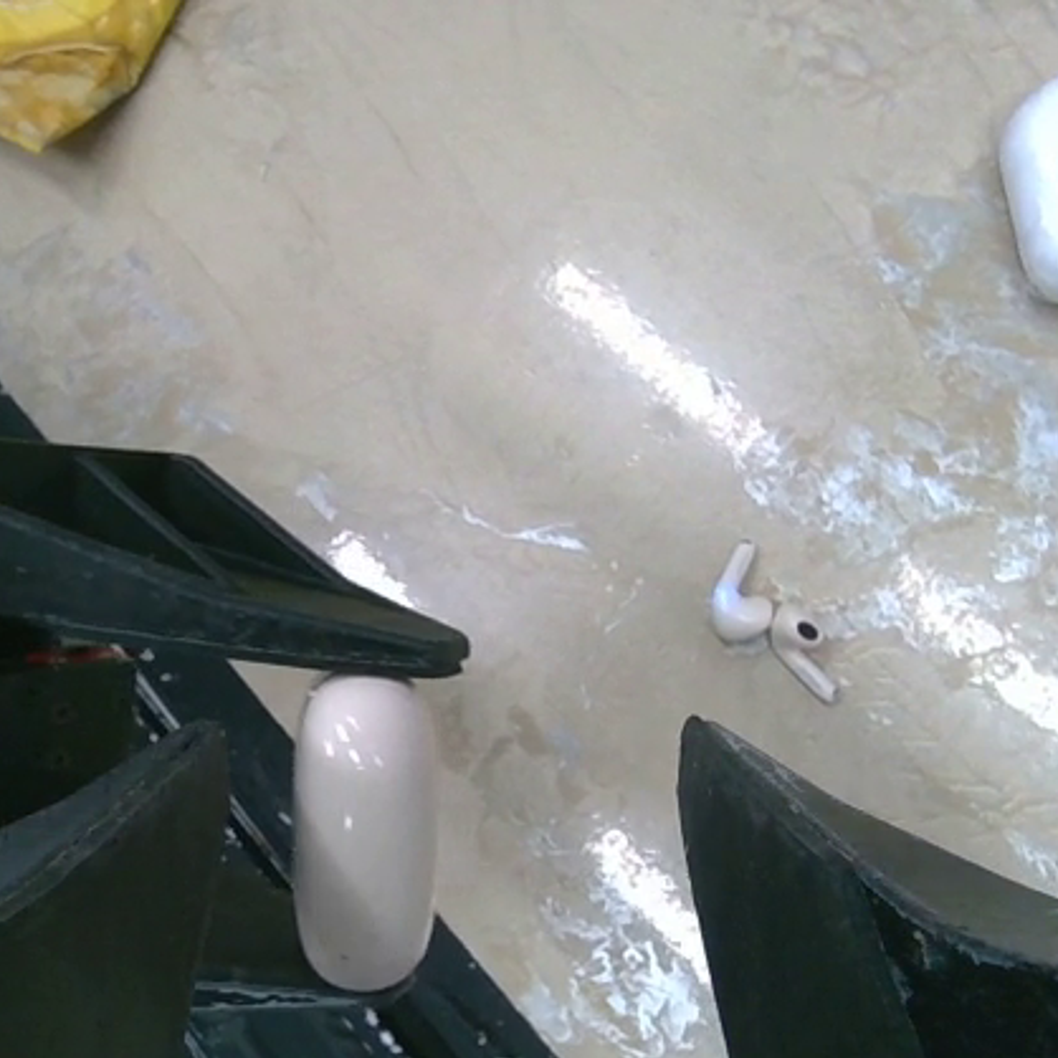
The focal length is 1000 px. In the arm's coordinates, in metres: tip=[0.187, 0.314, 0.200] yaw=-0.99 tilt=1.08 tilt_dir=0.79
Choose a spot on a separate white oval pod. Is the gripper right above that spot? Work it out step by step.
Separate white oval pod: pixel (368, 747)
Where the gripper would land: (657, 767)
Offset right in the picture: about -0.014 m
Offset up in the picture: about -0.001 m
Picture right, in the arm's axes = (cos(yaw), sin(yaw)) = (cos(-0.99), sin(-0.99)) = (0.549, -0.836)
Picture up, in the arm's axes = (-sin(yaw), cos(yaw)) = (0.836, 0.549)
Move = offset right * picture right + offset up * picture up = -0.014 * (0.549, -0.836) + (-0.001) * (0.836, 0.549) = (-0.009, 0.011) m
Target = tip + move = (0.187, 0.314) + (-0.009, 0.011) = (0.178, 0.325) m
Distance to move = sqrt((-0.009)^2 + 0.011^2) = 0.014 m
Lined up (within 0.02 m)? 0.014 < 0.02, so yes
